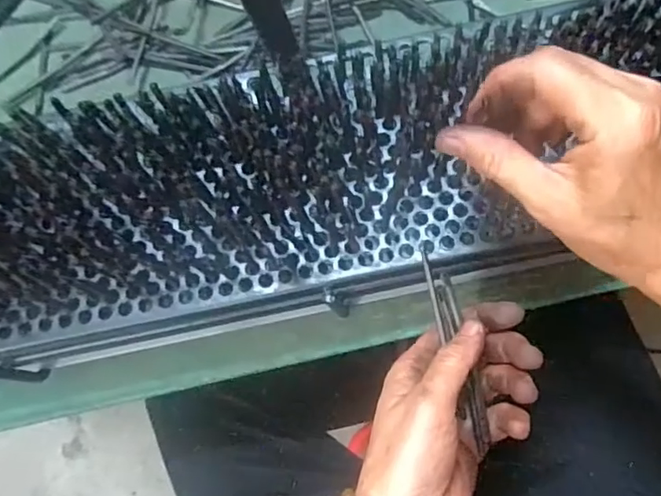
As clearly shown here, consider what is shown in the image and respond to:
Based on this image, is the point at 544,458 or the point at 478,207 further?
the point at 544,458

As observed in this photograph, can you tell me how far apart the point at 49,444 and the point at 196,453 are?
0.70m

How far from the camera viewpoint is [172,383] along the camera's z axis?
418 millimetres

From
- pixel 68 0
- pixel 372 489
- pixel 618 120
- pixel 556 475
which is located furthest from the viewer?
pixel 68 0

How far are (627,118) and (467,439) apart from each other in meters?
0.18

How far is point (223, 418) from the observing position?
496 mm

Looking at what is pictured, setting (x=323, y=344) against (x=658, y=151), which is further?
(x=323, y=344)

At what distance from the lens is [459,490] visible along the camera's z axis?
279 millimetres

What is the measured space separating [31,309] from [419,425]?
23.7cm

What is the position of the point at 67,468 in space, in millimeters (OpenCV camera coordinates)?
(-467, 403, 1056)

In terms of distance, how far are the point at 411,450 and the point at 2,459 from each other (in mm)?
1064

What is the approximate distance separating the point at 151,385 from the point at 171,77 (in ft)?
0.78

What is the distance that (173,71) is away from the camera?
0.47m

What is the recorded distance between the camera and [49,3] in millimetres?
519

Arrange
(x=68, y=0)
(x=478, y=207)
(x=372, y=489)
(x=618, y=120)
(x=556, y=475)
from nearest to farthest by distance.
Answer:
(x=618, y=120), (x=372, y=489), (x=478, y=207), (x=556, y=475), (x=68, y=0)

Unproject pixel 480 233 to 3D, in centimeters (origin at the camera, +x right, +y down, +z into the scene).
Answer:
(8.7, -0.8, 31.3)

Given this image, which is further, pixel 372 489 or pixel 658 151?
pixel 372 489

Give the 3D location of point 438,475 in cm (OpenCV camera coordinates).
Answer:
(5.3, 11.0, 25.7)

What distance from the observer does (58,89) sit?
0.49 m

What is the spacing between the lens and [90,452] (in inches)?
41.62

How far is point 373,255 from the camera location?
320mm

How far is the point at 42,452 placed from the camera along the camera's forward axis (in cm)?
105.5

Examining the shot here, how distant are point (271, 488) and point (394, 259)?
0.28 metres
